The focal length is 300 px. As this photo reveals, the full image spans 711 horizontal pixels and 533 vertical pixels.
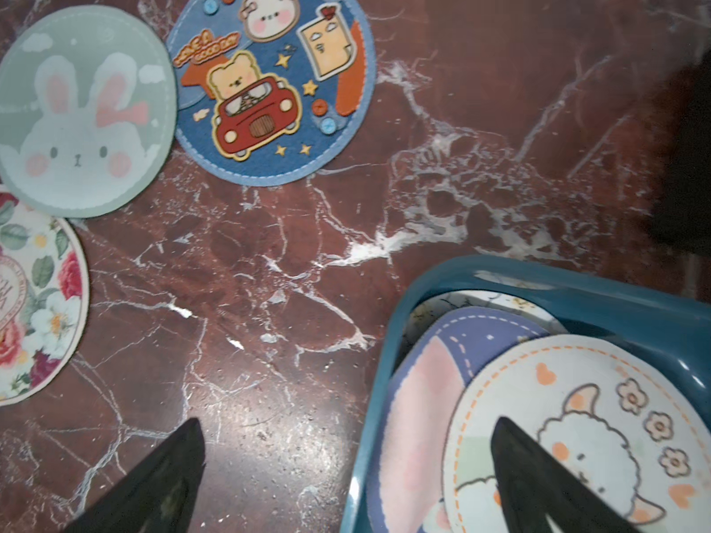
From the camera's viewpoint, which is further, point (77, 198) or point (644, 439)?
point (77, 198)

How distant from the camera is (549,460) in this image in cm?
7.7

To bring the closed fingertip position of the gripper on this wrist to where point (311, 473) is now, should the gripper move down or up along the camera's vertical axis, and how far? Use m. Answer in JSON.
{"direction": "down", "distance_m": 0.103}

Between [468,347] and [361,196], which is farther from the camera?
[361,196]

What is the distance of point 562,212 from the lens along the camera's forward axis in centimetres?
23.7

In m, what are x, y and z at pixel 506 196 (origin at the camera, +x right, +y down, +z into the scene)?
(0.118, -0.052, 0.239)

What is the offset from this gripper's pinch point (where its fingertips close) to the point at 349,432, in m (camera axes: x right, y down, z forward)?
(-0.002, 0.072, 0.142)

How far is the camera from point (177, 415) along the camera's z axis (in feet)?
0.796

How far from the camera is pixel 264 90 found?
246 millimetres

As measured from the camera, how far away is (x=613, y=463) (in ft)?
0.659

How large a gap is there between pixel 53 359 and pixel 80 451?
75 mm

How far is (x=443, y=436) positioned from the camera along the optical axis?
0.683 ft

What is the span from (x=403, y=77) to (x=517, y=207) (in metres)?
0.133

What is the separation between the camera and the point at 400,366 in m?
0.190

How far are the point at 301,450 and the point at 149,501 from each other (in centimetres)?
18.9

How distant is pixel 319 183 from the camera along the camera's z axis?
0.244 m

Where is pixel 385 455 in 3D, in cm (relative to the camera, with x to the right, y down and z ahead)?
(1.8, 11.0, 18.9)

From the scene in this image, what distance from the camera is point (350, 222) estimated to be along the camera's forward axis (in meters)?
0.242

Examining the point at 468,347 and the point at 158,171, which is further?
the point at 158,171

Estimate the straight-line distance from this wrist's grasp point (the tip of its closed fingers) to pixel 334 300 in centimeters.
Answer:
14.8

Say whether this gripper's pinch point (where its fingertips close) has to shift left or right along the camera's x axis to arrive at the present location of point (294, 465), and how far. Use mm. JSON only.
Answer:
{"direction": "left", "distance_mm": 46}

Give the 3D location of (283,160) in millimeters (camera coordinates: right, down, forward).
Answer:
(-59, -82, 243)

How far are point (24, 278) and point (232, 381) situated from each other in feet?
0.669

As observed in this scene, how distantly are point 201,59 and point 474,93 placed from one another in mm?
230

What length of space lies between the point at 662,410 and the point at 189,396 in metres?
0.344
